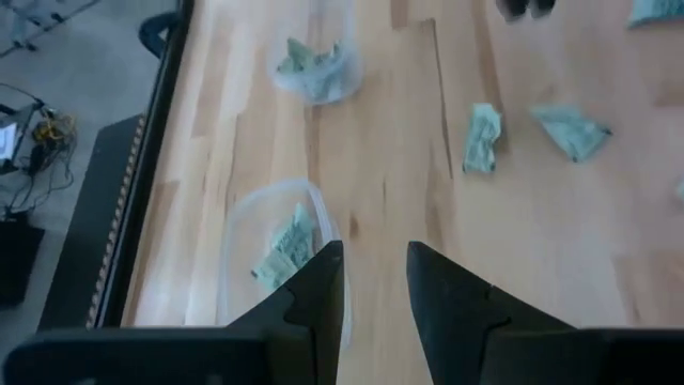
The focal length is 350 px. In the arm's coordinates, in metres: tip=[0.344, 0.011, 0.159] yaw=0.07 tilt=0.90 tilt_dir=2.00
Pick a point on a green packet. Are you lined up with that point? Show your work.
Green packet: at (291, 255)
Where the gripper would land if lowered straight down: (452, 317)
Error right in the image ≈ -0.123 m
Error up in the image ≈ 0.056 m
Image right, in the arm's axes = (cos(yaw), sin(yaw)) = (cos(0.07), sin(0.07)) = (0.998, 0.070)
Image up, in the arm's axes = (-sin(yaw), cos(yaw)) = (-0.070, 0.998)
Move = error right · image right + error up · image up = -0.123 · (0.998, 0.070) + 0.056 · (-0.070, 0.998) = (-0.127, 0.047) m
Goal = tip + move = (0.344, 0.011) + (-0.127, 0.047) = (0.217, 0.058) m
Length of the move = √((-0.127)² + 0.047²) = 0.135 m
Lined up (within 0.02 m)? 0.135 ≥ 0.02, so no
